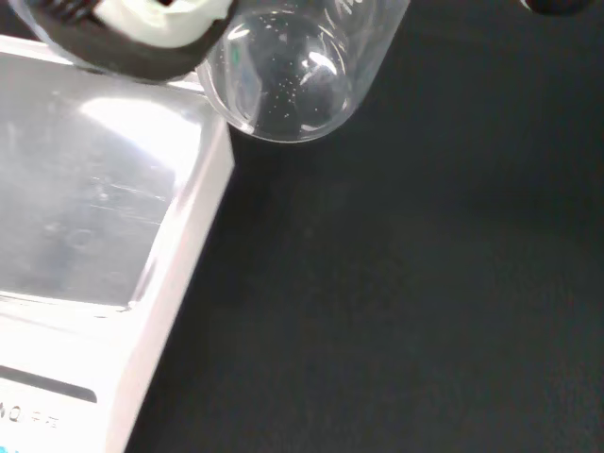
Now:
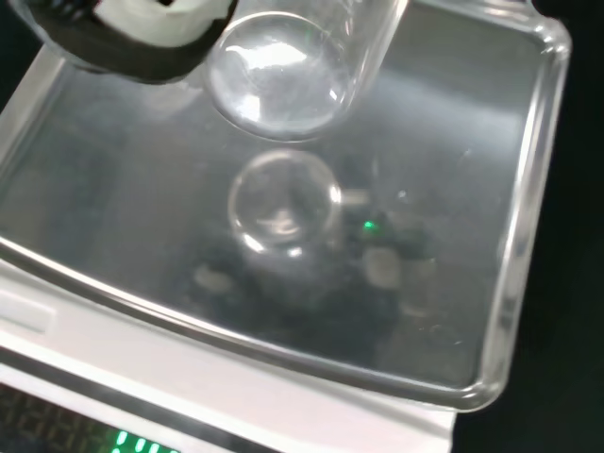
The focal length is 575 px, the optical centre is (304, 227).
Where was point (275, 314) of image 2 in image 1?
[5, 274]
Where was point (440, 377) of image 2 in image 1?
[110, 300]
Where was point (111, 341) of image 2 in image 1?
out of view
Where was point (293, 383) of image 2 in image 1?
[25, 323]
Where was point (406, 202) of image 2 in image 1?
[107, 199]
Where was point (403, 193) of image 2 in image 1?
[106, 194]
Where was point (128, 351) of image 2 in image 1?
out of view
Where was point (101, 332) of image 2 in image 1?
out of view
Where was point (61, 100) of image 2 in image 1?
out of view
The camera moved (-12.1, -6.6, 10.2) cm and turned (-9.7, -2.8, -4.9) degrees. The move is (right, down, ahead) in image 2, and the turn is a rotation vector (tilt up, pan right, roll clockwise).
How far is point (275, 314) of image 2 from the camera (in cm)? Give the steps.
In image 1: (5, 274)
Lens distortion: small
With the camera's turn undone = (5, 274) rotated by (9.7, 2.8, 4.9) degrees = (40, 152)
Disparity in x = 40 − 275 = -235 px
Pixels from centre = 40 − 304 = -264 px
Depth = (focal length × move right − pixels from centre × move ahead) / disparity = (575 × (-12.1) − (-264) × 10.2) / (-235) = (-6957.5 − (-2692.8)) / (-235) = -4264.7 / (-235) = 18.1 cm
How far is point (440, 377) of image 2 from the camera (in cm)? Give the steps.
In image 1: (110, 300)
Lens distortion: small
With the camera's turn undone = (110, 300) rotated by (9.7, 2.8, 4.9) degrees = (140, 187)
Disparity in x = 140 − 440 = -300 px
Pixels from centre = 140 − 304 = -164 px
Depth = (focal length × move right − pixels from centre × move ahead) / disparity = (575 × (-12.1) − (-164) × 10.2) / (-300) = (-6957.5 − (-1672.8)) / (-300) = -5284.7 / (-300) = 17.6 cm
